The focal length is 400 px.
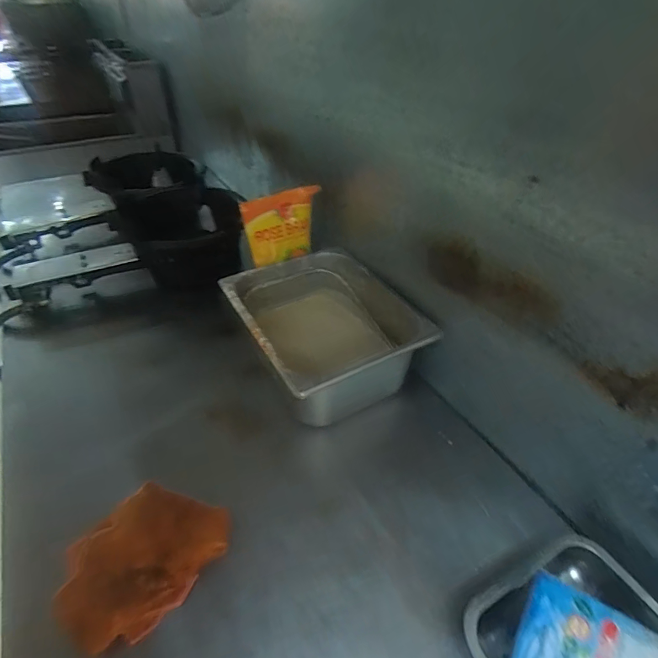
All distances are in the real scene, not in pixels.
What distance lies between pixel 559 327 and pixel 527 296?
0.052 meters

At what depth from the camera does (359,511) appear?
0.546m

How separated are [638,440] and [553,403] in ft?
0.326

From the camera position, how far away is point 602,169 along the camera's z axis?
37.8cm

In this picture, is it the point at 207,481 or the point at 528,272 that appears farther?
the point at 207,481

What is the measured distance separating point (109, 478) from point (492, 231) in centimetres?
67.5

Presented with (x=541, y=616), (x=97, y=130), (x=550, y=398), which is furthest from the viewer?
(x=97, y=130)

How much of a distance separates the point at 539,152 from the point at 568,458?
14.74 inches

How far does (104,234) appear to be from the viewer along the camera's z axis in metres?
1.087

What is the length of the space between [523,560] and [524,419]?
177mm

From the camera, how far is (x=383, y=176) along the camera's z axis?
2.125 feet

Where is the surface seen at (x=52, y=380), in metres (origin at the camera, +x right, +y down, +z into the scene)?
(-0.509, 0.095, 0.742)

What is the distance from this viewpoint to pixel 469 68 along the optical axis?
18.24 inches

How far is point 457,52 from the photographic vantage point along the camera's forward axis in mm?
466

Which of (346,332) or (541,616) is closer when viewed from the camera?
(541,616)

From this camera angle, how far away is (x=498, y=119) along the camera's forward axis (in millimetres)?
457

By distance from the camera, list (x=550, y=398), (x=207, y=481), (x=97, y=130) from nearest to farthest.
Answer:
(x=550, y=398)
(x=207, y=481)
(x=97, y=130)

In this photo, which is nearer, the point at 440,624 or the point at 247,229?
the point at 440,624

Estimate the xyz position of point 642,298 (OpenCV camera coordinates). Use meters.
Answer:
(0.297, -0.028, 0.382)

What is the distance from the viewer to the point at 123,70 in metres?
1.675

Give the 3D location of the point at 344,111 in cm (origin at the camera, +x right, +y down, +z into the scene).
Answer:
(2.6, -36.4, 67.7)

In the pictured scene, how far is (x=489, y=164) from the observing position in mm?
480

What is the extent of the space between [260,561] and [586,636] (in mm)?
358
